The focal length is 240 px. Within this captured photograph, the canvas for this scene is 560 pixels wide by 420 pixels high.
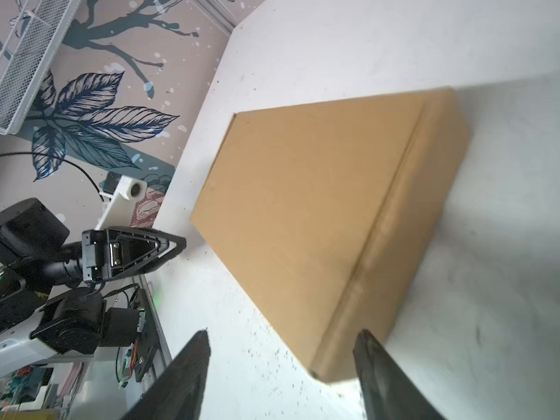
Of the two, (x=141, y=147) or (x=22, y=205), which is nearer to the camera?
(x=22, y=205)

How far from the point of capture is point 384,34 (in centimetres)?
24.7

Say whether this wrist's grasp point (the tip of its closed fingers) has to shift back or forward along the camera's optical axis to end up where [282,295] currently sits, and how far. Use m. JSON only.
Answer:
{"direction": "forward", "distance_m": 0.059}

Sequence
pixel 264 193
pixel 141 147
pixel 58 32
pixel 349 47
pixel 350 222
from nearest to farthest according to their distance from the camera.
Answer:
1. pixel 350 222
2. pixel 264 193
3. pixel 349 47
4. pixel 58 32
5. pixel 141 147

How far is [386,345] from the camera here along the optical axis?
158 millimetres

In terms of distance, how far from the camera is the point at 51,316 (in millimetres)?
374

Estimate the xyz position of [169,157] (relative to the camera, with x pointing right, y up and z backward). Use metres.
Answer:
(-0.348, 0.155, -0.743)

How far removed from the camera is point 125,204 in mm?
357

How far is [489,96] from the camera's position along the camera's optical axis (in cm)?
15.8

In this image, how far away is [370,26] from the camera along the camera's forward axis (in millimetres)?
267

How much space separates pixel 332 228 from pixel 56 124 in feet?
2.496

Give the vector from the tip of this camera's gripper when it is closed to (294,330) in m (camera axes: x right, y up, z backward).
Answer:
(0.007, -0.017, -0.045)

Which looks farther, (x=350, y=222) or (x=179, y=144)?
(x=179, y=144)

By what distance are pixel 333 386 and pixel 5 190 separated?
801 mm

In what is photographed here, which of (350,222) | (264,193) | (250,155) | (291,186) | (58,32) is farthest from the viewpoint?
(58,32)

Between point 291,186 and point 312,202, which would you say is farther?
point 291,186

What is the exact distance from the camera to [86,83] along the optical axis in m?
0.601

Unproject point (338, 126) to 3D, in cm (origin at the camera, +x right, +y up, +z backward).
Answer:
(4.1, 5.4, -16.4)

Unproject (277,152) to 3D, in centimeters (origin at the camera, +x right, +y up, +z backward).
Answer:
(-0.2, 4.7, -20.6)

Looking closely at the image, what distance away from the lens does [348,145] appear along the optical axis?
0.502 ft

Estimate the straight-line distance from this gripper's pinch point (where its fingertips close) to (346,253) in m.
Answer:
0.058

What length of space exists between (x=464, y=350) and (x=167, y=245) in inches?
12.64

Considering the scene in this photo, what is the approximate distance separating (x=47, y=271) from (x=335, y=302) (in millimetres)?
413

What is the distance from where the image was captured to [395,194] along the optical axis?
0.406 ft

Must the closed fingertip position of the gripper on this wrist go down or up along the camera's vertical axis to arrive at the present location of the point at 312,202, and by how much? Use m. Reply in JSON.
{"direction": "up", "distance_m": 0.054}

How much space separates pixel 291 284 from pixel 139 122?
726 mm

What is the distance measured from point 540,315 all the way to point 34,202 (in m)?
0.499
